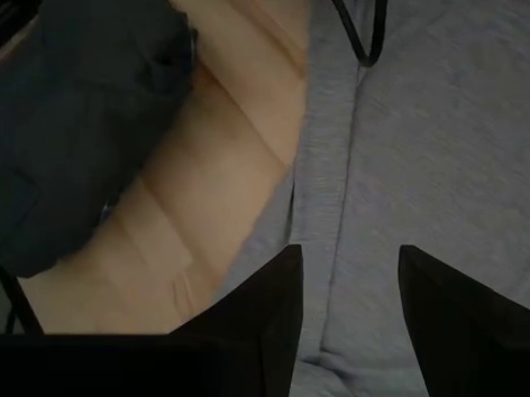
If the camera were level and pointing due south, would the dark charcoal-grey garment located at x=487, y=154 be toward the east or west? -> west
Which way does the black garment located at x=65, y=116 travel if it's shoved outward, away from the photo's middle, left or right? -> left
